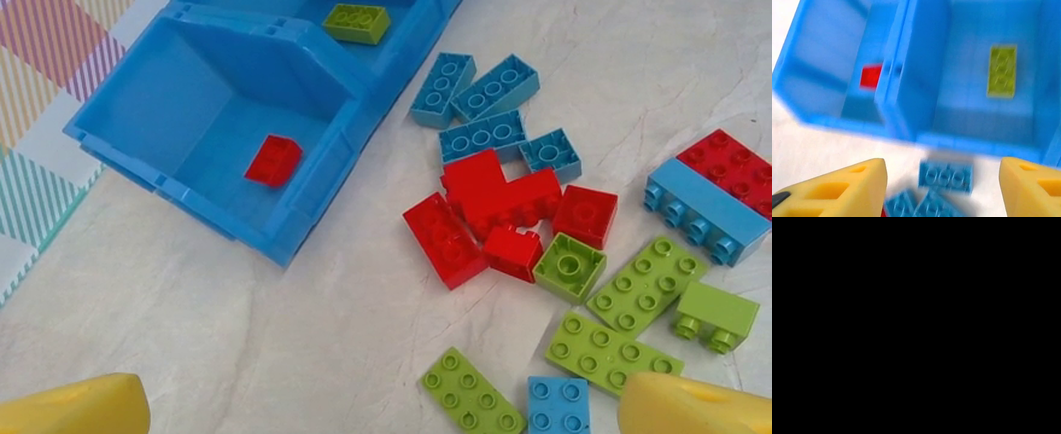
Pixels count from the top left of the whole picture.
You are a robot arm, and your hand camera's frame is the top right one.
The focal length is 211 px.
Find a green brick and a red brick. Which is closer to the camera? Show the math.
Green brick: at (1002, 71), depth ≈ 25.9 cm
Red brick: at (871, 75), depth ≈ 30.4 cm
Depths: 25.9 < 30.4
Closer to the camera: green brick
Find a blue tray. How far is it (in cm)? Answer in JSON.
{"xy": [926, 66], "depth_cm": 24.5}
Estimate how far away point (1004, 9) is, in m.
0.305
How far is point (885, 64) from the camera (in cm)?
20.0
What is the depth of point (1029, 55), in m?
0.277
